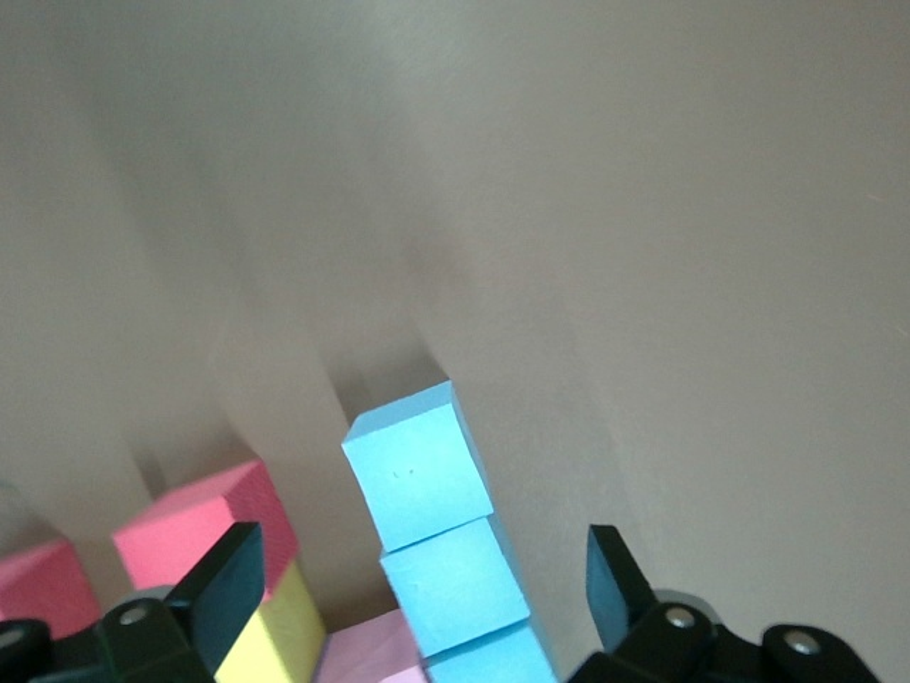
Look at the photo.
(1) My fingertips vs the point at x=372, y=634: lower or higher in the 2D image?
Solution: higher
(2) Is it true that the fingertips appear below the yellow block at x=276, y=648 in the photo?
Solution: no
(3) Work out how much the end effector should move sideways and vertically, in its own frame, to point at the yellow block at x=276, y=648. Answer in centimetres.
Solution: left by 8.4 centimetres, down by 10.2 centimetres
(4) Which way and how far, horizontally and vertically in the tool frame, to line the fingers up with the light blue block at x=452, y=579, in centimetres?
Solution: right by 0.7 centimetres, down by 6.0 centimetres
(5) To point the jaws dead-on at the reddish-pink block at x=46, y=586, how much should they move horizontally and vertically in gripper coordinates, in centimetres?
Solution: left by 22.3 centimetres, down by 8.5 centimetres
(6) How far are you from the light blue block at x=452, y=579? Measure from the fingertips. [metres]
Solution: 0.116 metres
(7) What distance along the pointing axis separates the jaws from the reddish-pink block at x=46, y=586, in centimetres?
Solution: 13.7 centimetres
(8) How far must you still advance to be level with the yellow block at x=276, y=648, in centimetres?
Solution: 10.8 centimetres
